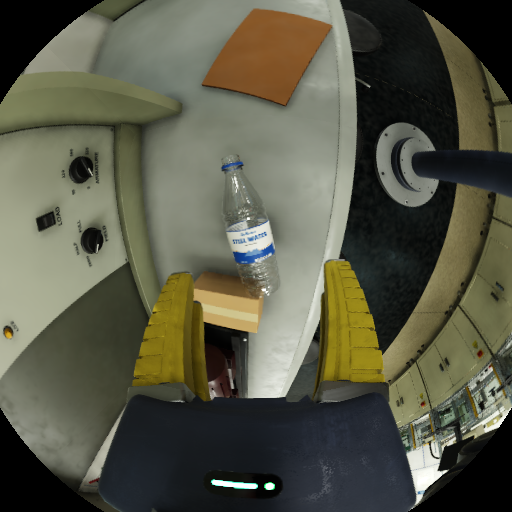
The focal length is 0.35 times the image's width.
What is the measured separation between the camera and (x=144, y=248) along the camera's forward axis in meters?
0.338

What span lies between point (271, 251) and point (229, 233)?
6.5cm

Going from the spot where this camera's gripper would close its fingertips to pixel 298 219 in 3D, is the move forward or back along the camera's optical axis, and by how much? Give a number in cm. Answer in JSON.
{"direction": "forward", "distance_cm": 12.9}

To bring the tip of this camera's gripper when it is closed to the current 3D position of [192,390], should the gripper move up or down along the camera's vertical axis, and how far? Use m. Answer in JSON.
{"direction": "down", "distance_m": 0.027}

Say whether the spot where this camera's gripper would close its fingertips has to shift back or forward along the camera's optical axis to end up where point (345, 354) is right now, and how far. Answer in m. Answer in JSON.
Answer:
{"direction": "back", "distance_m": 0.088}

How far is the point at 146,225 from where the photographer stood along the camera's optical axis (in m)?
0.335

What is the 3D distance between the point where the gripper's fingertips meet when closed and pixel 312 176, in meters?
0.193

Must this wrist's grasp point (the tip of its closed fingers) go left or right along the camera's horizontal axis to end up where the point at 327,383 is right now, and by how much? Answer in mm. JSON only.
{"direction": "right", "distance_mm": 21}

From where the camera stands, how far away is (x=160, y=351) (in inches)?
2.51

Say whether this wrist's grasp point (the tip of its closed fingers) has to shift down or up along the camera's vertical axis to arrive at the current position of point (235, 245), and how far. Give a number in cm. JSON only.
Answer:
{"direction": "up", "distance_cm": 4.3}

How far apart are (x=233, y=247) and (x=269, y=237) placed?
5.3 centimetres

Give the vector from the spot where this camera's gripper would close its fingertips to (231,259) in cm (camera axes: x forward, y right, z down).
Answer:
(18.5, -4.8, -2.2)

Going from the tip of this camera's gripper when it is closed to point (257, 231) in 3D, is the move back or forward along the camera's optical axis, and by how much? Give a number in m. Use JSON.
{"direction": "forward", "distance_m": 0.092}

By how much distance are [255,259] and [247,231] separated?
4.1cm

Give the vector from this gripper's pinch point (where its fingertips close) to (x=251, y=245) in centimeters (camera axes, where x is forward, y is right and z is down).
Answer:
(9.6, -0.8, -4.2)

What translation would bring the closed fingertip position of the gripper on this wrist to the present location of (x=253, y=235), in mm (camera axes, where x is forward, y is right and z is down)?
(92, -6, -55)

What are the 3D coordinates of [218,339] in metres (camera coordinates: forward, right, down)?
(0.414, -0.095, 0.212)

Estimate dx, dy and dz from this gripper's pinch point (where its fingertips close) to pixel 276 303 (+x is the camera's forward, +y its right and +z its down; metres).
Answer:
(0.209, 0.039, 0.068)

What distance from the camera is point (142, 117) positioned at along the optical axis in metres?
0.201

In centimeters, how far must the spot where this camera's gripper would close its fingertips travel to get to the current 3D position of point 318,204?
18.1
